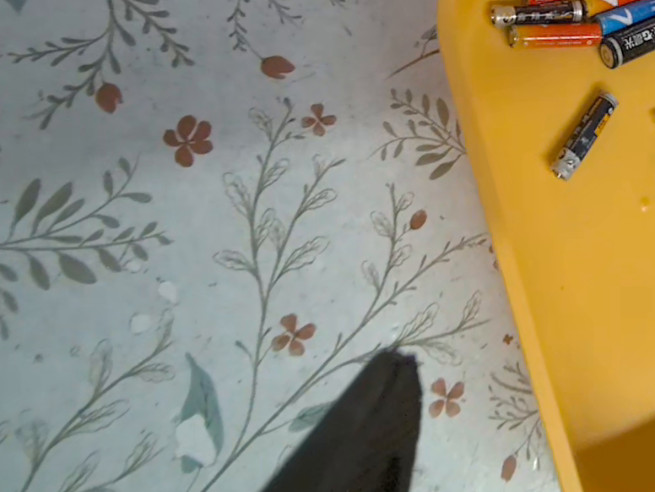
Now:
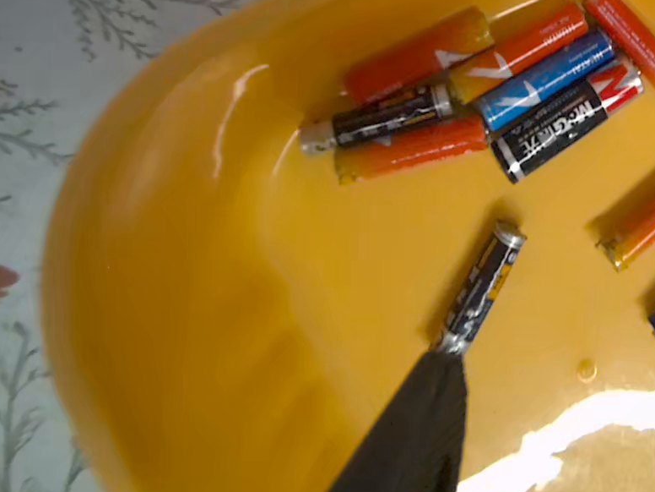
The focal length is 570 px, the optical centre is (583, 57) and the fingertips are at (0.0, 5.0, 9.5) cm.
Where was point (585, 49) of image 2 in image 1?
out of view
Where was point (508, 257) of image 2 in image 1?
[609, 110]
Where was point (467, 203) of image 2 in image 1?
[580, 79]
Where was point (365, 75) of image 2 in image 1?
out of view
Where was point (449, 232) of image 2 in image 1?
[568, 95]
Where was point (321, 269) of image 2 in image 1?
[494, 97]
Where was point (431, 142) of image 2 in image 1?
[569, 32]
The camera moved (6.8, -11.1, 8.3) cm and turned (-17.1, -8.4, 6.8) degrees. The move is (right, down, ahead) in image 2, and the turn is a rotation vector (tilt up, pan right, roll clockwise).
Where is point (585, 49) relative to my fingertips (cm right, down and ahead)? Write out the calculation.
In image 1: out of view, so can't triangulate
Estimated depth ≈ 17.2 cm
Right of the camera = (x − centre x) × depth ÷ focal length = (585 − 583) × 17.2 ÷ 570 = 0.1 cm
Down from the camera = (y − centre y) × depth ÷ focal length = (49 − 57) × 17.2 ÷ 570 = -0.2 cm
From the fingertips = (right, down, depth) − fingertips = (0.1, -0.2, 17.2) − (0.0, 5.0, 9.5) = (0.1, -5.2, 7.7) cm
If I closed now, would that point be between the fingertips? no
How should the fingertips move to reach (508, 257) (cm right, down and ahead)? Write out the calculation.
In image 1: (609, 110)
Lens distortion: small
With the camera's turn undone = (609, 110) rotated by (17.1, 8.4, -6.8) degrees = (692, -71)
Parallax in y = -71 − 257 = -328 px
Pixels from centre = -71 − 57 = -128 px
Depth = (focal length × move down − pixels from centre × move ahead) ÷ parallax = (570 × (-11.1) − (-128) × 8.3) ÷ (-328) = (-6327 − (-1062.4)) ÷ (-328) = -5264.6 ÷ (-328) = 16.1 cm
Right of the camera ≈ -2.1 cm
Down from the camera ≈ 5.3 cm
From the fingertips = (right, down, depth) − fingertips = (-2.1, 5.3, 16.1) − (0.0, 5.0, 9.5) = (-2.1, 0.3, 6.6) cm
If I closed now, would that point be between the fingertips? no
